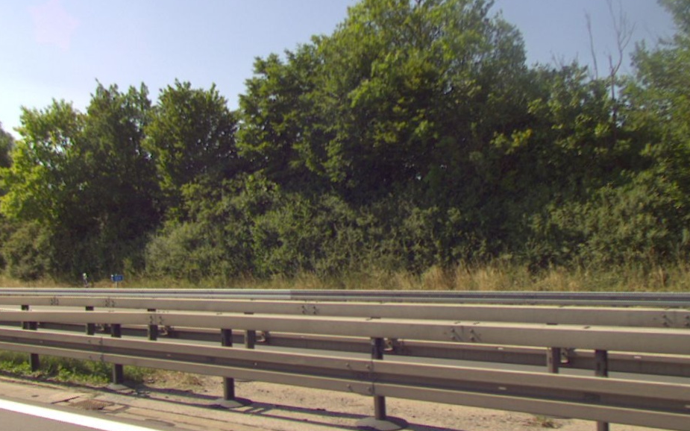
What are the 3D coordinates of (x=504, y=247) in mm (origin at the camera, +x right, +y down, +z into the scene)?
(5342, 1094, 26034)

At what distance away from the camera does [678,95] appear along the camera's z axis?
2637cm

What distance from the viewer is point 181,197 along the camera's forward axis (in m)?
36.3

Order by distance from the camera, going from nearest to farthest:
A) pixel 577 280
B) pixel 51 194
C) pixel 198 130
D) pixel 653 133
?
1. pixel 577 280
2. pixel 653 133
3. pixel 198 130
4. pixel 51 194

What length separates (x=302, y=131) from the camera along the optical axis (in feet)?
105

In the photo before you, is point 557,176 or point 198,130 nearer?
point 557,176

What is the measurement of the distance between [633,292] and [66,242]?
31.2 m

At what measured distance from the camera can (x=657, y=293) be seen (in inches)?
860

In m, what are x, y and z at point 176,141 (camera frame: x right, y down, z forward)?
(-8.20, -3.49, 35.72)

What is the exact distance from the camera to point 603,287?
22.7 m

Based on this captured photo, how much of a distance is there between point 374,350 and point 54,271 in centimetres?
3813

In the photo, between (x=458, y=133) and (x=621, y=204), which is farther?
(x=458, y=133)

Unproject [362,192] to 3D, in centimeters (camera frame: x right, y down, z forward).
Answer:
(68, -90, 3106)

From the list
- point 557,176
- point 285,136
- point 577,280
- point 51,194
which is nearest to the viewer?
point 577,280

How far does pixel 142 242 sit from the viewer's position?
125 ft

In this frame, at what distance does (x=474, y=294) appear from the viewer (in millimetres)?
24685

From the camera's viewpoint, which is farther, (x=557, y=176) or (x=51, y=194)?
(x=51, y=194)

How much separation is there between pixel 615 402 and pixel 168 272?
102 ft

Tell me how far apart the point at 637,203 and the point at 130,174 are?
84.9 feet

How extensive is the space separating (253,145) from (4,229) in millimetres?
25746

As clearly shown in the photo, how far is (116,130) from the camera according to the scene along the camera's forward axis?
39.5m

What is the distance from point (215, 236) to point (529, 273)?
1427cm

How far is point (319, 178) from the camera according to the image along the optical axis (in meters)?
31.9
